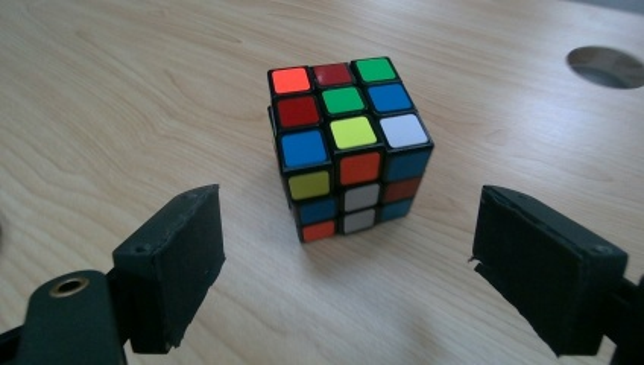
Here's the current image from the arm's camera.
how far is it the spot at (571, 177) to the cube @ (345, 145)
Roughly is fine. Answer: 137 mm.
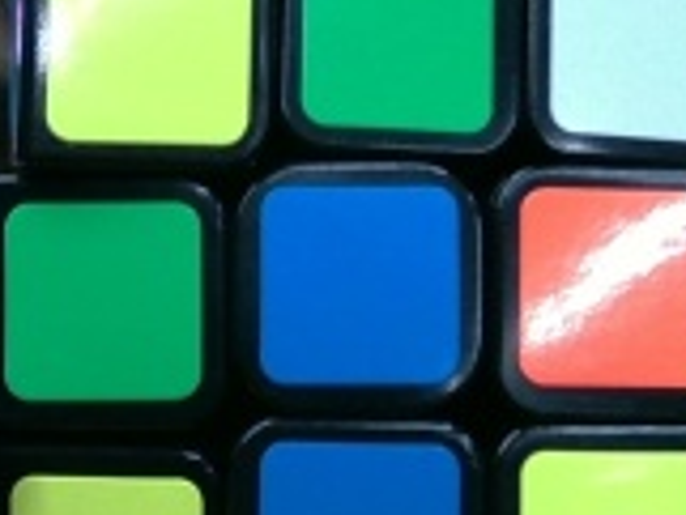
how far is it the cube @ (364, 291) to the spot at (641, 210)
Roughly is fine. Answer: 24 mm.
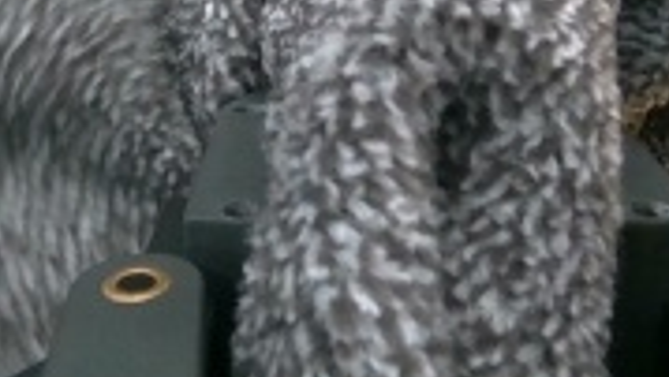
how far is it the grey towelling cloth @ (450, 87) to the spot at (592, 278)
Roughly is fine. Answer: 20 mm.
